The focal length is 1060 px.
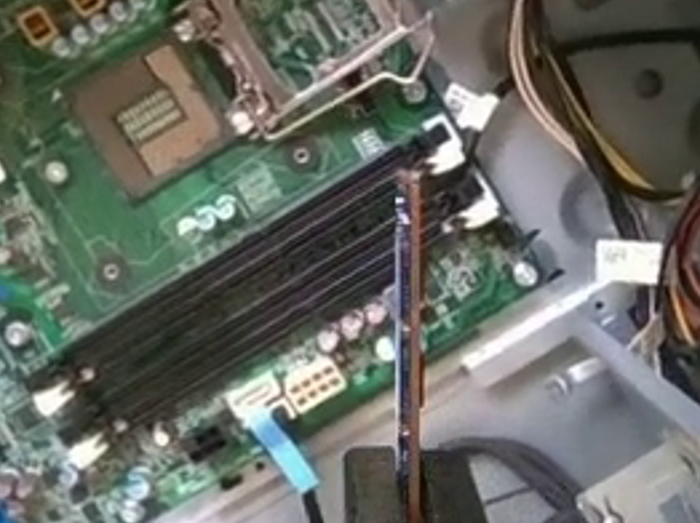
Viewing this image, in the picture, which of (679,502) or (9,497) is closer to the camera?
(679,502)

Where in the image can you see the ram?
(410, 348)

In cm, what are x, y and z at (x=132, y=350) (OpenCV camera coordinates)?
(-7.3, 3.0, 35.6)

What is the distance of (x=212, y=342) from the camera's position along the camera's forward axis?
14.03 inches

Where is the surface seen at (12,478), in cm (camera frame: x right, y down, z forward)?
(-11.6, 7.5, 36.6)

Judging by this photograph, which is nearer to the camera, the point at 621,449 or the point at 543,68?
the point at 543,68

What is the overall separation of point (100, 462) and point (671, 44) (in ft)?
0.80

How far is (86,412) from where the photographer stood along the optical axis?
1.153 feet

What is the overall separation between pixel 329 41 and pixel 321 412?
126mm

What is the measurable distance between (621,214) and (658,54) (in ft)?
0.19

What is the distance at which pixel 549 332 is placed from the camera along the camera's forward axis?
369 mm

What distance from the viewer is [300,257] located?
0.35 meters

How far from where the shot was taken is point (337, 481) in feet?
1.26

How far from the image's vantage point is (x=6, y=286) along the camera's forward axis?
35.9 centimetres

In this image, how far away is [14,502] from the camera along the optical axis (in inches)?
14.26

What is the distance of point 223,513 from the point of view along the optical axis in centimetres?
38.6

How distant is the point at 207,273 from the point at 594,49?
0.501 feet
